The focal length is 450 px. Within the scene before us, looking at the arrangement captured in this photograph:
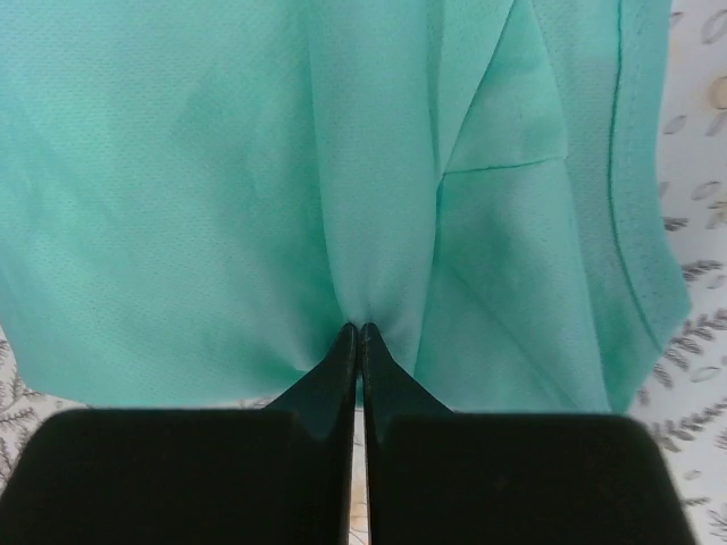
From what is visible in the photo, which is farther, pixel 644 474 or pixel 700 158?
pixel 700 158

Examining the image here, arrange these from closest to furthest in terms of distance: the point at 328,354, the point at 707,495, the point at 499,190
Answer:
the point at 328,354 → the point at 499,190 → the point at 707,495

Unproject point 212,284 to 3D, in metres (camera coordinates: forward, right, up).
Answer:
(0.145, -0.049, -0.002)

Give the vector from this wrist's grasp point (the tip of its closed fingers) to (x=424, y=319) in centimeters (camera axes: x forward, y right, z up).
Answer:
(0.1, 2.2, 0.5)

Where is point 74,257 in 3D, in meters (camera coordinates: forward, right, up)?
(0.140, -0.092, 0.006)

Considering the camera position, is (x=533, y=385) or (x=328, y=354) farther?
(x=533, y=385)

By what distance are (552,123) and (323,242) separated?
7.7 cm

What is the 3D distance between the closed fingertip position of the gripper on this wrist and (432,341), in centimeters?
2.5

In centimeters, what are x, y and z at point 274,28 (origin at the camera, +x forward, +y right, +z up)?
(12.1, -2.4, 6.8)

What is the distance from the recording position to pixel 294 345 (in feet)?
0.491

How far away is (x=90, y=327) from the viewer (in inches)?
5.79

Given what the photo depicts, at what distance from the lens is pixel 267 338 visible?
150 millimetres

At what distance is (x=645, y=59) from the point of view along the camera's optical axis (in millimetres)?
121

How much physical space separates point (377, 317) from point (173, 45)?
97 millimetres

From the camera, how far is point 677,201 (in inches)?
5.20

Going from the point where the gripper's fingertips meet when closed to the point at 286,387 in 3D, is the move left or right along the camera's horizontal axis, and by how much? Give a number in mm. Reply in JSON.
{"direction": "left", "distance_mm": 25}

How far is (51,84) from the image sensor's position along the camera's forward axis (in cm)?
12.1

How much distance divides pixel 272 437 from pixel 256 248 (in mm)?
114

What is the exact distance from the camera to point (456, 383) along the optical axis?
0.154 m

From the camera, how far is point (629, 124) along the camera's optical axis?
0.415 feet

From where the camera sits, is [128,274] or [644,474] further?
[128,274]

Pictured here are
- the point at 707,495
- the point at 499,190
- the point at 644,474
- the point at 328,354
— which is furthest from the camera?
the point at 707,495

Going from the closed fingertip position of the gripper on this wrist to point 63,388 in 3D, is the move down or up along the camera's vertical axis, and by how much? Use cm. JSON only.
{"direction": "down", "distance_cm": 2.0}

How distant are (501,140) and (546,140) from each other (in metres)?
0.013

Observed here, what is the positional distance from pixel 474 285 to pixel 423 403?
0.232 feet

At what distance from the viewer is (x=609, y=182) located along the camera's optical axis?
13.2 cm

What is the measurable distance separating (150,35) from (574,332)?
0.493 feet
